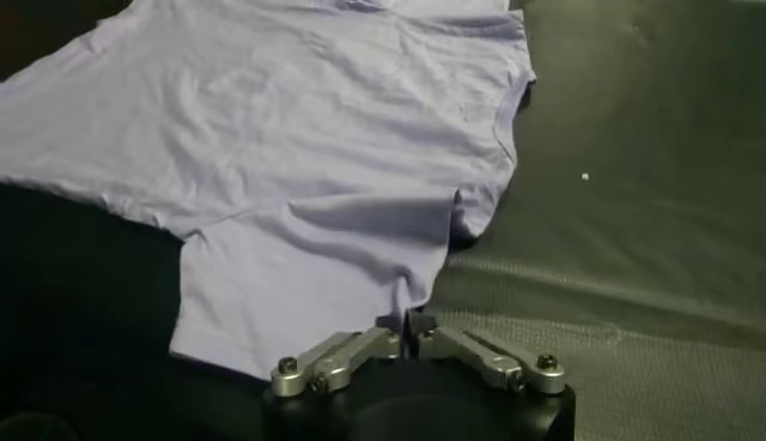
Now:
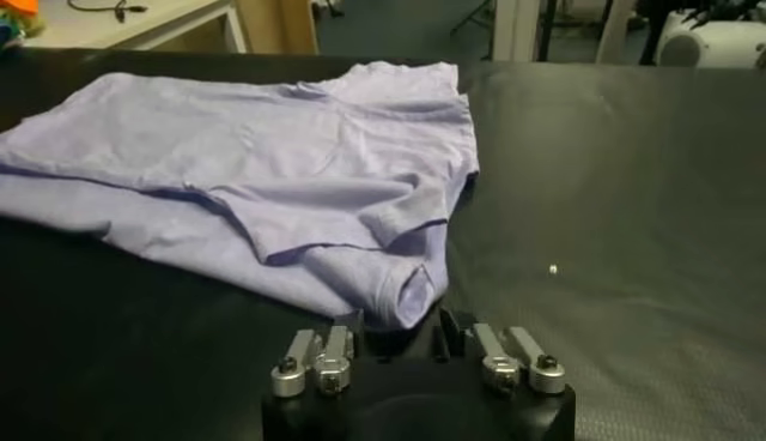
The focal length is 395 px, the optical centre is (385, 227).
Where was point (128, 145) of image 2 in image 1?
[201, 50]
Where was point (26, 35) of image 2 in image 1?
out of view
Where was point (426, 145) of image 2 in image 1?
[485, 57]
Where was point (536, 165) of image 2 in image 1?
[587, 80]
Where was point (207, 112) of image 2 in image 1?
[269, 21]
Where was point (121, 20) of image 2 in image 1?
out of view
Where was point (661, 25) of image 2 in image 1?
out of view
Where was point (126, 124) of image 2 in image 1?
[193, 30]
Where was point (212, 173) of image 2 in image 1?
[288, 77]
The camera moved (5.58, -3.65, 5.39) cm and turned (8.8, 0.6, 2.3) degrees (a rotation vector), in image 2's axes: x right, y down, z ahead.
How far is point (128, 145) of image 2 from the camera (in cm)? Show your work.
In image 1: (201, 50)
Lens distortion: small
With the camera's turn undone = (201, 50) rotated by (-8.8, -0.6, -2.3) degrees = (200, 125)
Disparity in x = 200 − 128 = 72 px
Pixels from centre = 200 − 385 = -185 px
Depth = (focal length × move right − pixels from centre × move ahead) / disparity = (395 × 5.58 − (-185) × 5.39) / 72 = (2204.1 − (-997.15)) / 72 = 3201.25 / 72 = 44.5 cm
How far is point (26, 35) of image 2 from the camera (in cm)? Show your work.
In image 1: out of view, so can't triangulate
Depth ≈ 83.6 cm
